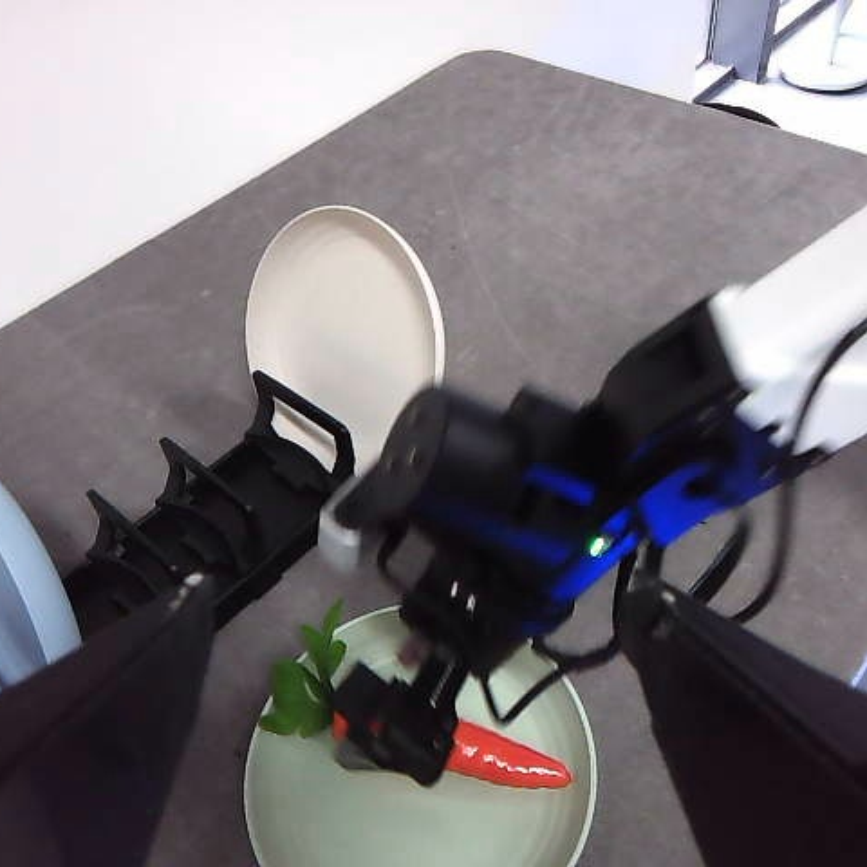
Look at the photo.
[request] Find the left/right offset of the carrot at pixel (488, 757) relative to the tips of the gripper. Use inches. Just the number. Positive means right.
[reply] +1.5
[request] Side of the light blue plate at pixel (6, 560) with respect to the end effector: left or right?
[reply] left
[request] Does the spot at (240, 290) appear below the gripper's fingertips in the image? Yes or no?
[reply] no
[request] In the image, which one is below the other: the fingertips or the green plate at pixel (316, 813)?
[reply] the green plate at pixel (316, 813)
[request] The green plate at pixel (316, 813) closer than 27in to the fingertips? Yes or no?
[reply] yes
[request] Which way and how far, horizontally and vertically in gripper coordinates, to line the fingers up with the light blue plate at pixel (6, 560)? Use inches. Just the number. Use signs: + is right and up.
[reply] (-7.9, -5.0)
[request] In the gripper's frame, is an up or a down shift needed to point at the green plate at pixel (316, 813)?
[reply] down
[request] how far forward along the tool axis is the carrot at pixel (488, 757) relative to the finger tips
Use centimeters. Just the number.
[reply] 25.9
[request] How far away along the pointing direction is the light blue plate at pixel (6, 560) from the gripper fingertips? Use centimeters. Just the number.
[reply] 24.0
